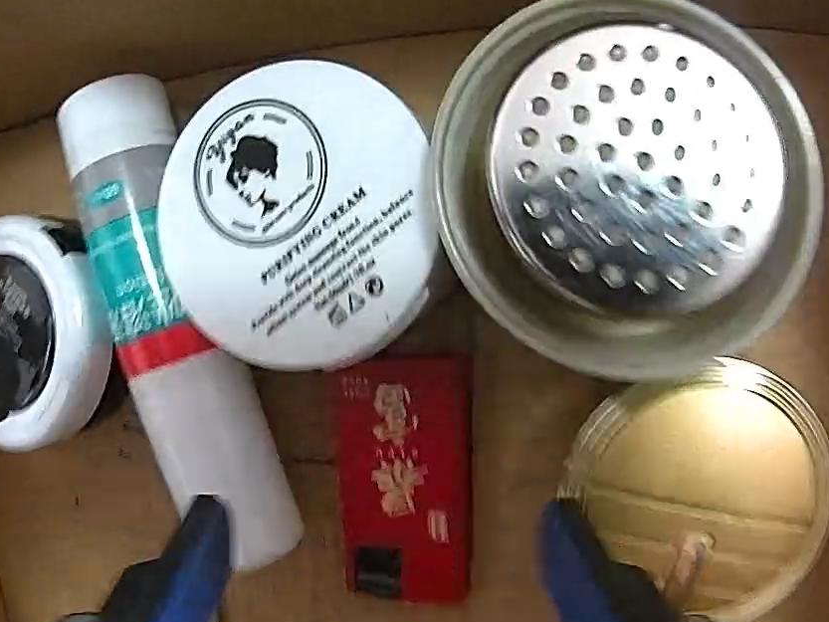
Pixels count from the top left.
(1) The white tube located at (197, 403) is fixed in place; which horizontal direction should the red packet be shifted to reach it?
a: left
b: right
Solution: a
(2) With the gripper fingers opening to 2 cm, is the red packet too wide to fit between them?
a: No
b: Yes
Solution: b
